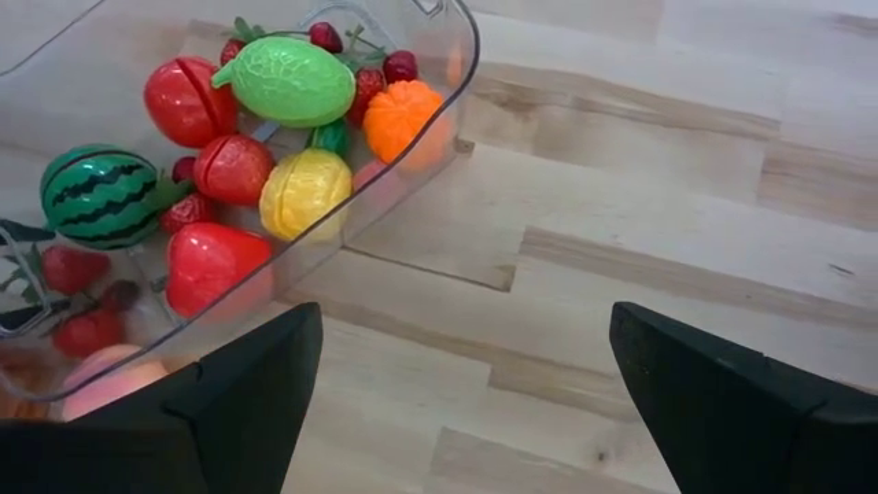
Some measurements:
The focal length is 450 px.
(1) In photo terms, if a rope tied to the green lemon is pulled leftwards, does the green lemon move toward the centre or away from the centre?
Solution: away from the centre
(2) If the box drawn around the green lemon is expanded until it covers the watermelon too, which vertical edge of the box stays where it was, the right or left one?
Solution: right
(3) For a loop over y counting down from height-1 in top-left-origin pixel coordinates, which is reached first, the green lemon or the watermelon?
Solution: the watermelon
